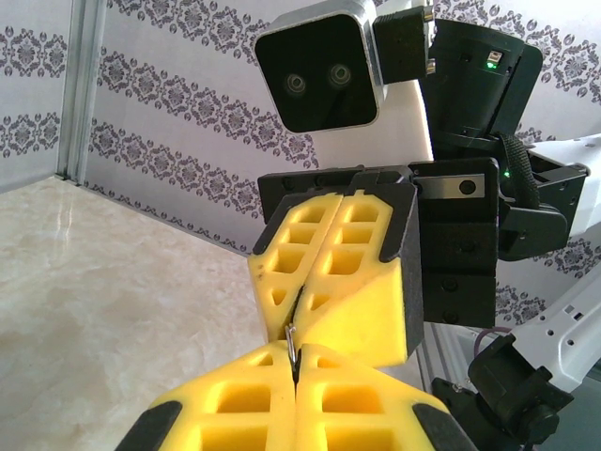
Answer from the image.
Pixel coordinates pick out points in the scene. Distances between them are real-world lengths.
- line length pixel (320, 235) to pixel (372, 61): 6.5 centimetres.
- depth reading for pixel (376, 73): 13.5 centimetres.
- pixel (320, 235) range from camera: 12.3 centimetres.
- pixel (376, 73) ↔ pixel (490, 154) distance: 11.8 centimetres.
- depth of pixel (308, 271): 11.1 centimetres.
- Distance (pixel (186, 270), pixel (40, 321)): 20.8 centimetres.
